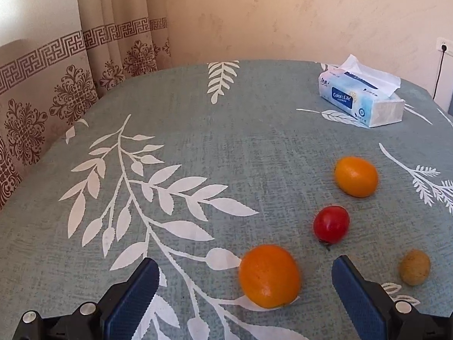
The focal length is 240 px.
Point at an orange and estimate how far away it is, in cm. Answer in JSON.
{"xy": [270, 277], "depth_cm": 12.9}
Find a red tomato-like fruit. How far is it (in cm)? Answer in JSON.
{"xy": [331, 224], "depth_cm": 16.1}
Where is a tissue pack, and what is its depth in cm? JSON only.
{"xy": [350, 92], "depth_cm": 30.0}
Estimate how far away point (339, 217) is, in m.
0.162
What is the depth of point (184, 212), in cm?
20.0
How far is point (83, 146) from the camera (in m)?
0.270
